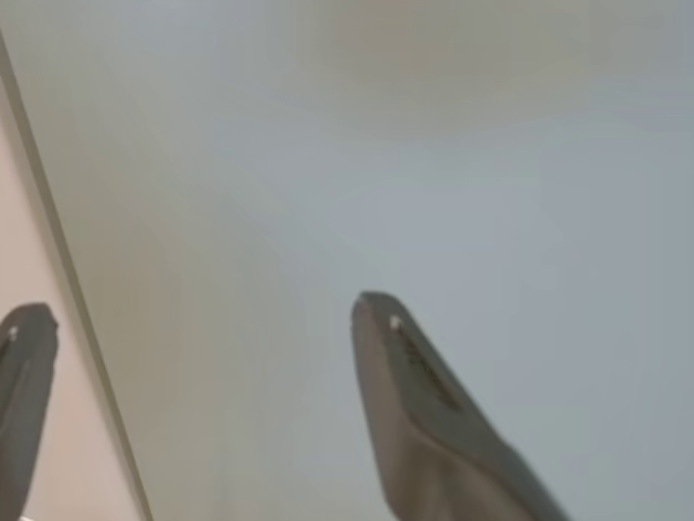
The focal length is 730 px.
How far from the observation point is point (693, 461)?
0.425m

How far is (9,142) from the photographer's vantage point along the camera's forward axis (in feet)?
0.970

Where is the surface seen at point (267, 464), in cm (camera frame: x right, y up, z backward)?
(-4.8, -12.2, -43.2)

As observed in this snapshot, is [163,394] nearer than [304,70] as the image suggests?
No

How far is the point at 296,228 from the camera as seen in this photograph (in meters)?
0.326

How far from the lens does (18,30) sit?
0.263 meters

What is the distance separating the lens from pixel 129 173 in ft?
1.004

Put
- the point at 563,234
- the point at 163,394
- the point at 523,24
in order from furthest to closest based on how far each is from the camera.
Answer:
the point at 163,394 > the point at 563,234 > the point at 523,24

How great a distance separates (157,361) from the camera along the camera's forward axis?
0.379 m

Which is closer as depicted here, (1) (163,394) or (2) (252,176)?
(2) (252,176)

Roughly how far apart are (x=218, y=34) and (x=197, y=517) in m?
0.327

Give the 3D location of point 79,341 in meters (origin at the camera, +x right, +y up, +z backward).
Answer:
(-0.144, -0.045, -0.372)

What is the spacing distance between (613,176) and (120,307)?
23.2 centimetres

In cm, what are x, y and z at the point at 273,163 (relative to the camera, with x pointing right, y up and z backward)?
(-3.2, 4.1, -30.5)

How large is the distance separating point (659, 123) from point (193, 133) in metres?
0.182

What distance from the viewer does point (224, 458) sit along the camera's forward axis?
0.429 metres

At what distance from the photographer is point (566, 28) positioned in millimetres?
274

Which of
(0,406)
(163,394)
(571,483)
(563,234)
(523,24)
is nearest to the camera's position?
(0,406)

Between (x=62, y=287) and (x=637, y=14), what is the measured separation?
0.276 meters

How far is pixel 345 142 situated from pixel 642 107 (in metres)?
0.112

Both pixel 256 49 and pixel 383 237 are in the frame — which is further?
pixel 383 237

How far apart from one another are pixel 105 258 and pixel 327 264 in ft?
0.351

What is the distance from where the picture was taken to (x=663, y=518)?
0.457m
